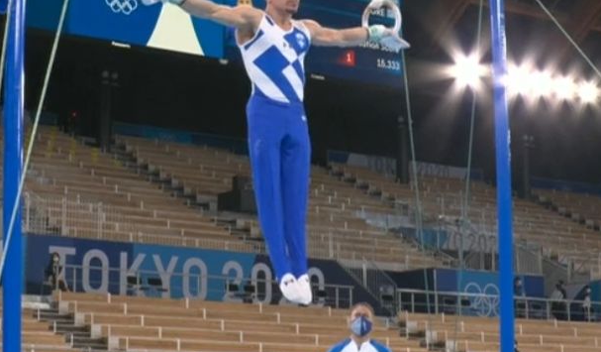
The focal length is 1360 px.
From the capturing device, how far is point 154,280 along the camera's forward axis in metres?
25.5

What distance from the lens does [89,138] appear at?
30875 millimetres

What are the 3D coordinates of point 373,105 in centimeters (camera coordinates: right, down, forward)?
(187, -179, 3478)

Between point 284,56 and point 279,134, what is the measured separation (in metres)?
0.44

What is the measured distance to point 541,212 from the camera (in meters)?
36.7

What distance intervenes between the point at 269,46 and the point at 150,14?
15.3 meters

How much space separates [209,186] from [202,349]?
937 cm

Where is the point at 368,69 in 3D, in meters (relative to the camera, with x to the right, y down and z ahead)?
(1.29, -2.00, 25.74)

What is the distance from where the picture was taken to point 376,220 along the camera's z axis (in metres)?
31.5

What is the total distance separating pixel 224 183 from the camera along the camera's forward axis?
99.7 feet

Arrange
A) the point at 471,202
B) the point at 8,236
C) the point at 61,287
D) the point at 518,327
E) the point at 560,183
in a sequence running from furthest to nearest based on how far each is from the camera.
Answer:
the point at 560,183, the point at 471,202, the point at 518,327, the point at 61,287, the point at 8,236

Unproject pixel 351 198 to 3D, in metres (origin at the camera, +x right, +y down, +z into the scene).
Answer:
(1.20, 0.53, 32.06)

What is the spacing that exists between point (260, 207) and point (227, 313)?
16.1 metres

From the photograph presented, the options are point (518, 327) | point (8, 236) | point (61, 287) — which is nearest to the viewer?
point (8, 236)

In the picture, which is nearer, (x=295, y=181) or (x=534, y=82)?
(x=295, y=181)

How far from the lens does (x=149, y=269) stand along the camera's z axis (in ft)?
83.6

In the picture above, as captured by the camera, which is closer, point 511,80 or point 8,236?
point 8,236

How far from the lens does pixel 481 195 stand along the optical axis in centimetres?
3530

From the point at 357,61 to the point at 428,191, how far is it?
30.7ft

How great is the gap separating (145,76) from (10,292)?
25.3 meters

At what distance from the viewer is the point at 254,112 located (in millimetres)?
7480

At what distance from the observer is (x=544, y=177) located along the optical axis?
40361mm

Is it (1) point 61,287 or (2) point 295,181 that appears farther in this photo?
(1) point 61,287
